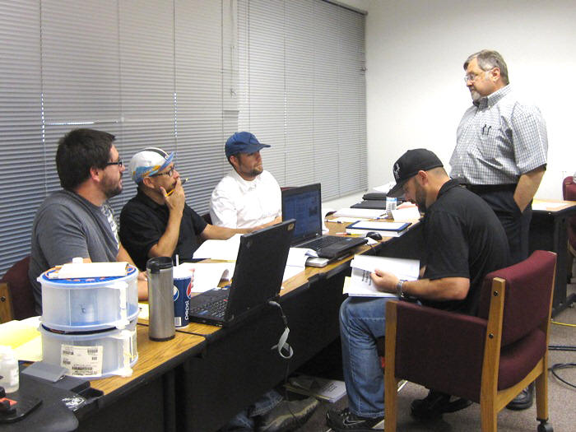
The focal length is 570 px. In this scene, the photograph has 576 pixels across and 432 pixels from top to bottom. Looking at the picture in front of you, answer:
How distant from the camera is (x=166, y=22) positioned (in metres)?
3.49

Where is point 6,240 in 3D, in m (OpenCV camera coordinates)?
(-1.31, 0.11, 2.66)

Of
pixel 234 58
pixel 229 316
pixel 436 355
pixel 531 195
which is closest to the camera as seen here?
pixel 229 316

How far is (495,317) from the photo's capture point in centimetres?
188

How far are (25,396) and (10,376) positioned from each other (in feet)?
0.19

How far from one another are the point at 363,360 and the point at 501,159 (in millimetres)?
1567

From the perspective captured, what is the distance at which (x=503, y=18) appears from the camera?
524 cm

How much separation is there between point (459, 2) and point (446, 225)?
4.08 m

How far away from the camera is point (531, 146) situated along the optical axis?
10.3 feet

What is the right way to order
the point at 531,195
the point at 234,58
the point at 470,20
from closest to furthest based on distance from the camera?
the point at 531,195
the point at 234,58
the point at 470,20

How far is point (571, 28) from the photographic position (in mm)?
4965

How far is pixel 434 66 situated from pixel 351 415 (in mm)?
4153

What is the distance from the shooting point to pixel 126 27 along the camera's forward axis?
3211 millimetres

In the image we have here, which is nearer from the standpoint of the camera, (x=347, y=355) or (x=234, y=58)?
(x=347, y=355)

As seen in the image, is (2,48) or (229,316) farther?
(2,48)

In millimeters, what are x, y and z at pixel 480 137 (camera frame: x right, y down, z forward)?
(1118, -458, 3314)

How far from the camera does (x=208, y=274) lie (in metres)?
2.20

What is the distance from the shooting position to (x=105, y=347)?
1.37 m

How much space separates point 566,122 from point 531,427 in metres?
3.45

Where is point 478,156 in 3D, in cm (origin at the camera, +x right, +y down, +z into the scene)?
(110, -34, 330)

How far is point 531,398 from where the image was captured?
2723mm

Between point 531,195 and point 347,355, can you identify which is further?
point 531,195

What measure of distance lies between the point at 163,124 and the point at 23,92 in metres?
0.95
